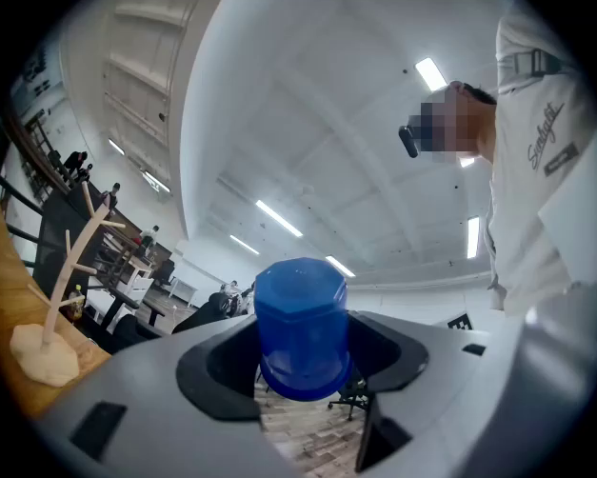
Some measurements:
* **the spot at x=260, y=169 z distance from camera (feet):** 10.1
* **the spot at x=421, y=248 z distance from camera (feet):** 11.4
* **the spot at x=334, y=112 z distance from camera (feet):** 6.1
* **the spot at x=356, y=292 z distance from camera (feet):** 17.4
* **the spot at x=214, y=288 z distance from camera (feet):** 17.2
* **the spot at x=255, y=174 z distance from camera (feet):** 10.7
